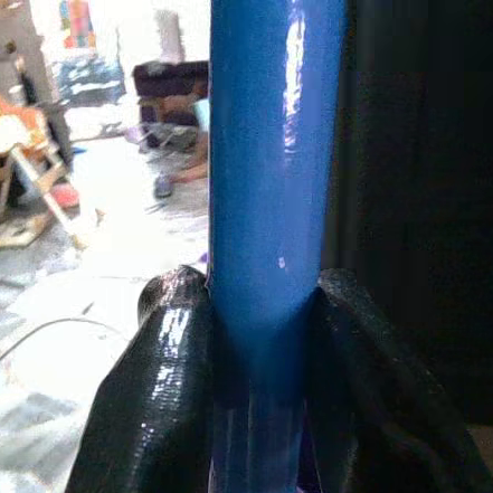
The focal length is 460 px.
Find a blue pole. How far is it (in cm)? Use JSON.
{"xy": [274, 47], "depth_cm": 6.7}
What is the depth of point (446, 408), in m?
0.061
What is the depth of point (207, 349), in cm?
7.2
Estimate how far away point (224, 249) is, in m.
0.079
